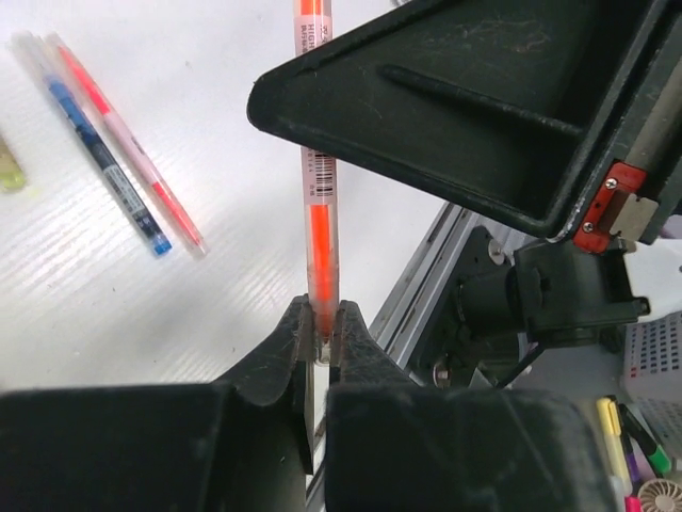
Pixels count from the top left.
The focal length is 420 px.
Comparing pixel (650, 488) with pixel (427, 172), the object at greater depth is pixel (650, 488).
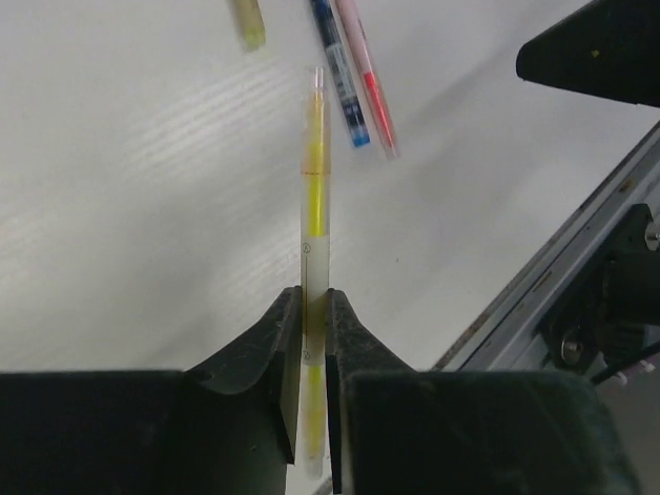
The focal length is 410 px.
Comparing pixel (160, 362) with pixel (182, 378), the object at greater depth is pixel (160, 362).
